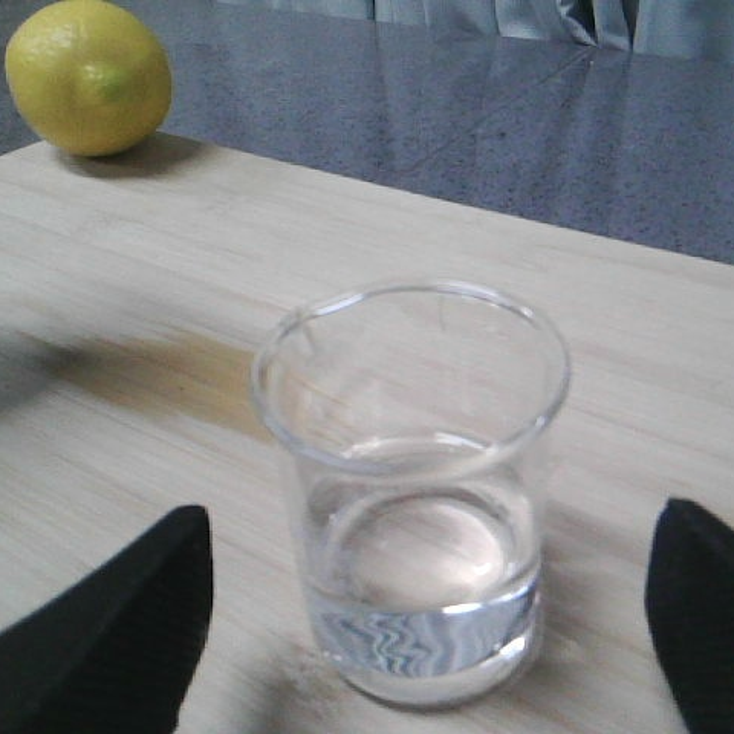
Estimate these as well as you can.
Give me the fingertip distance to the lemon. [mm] 272 mm.
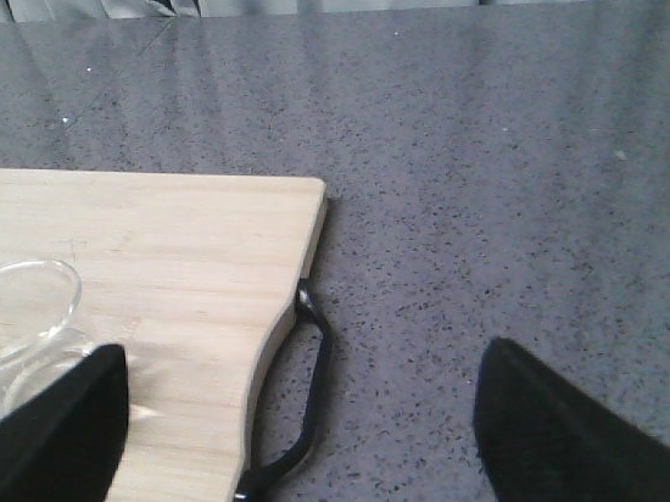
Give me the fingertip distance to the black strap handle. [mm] 109 mm.
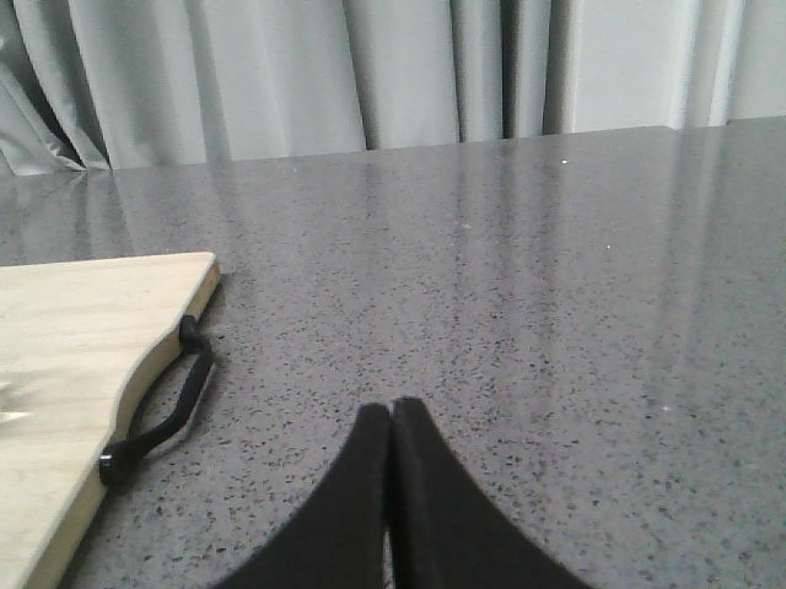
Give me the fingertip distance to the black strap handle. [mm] 148 mm.
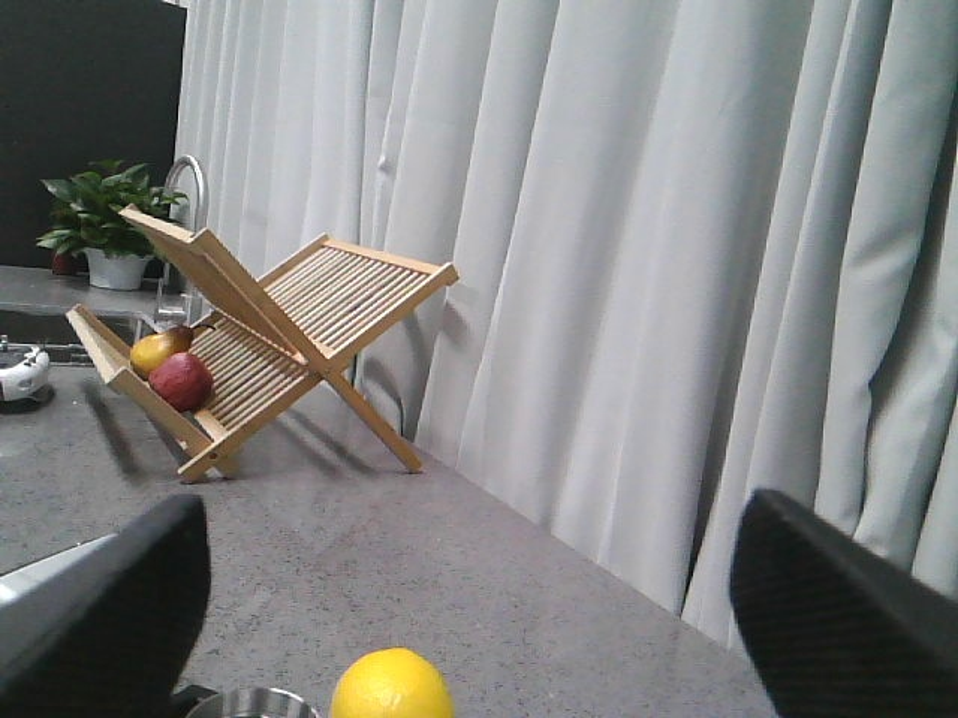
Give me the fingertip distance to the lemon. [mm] 302 mm.
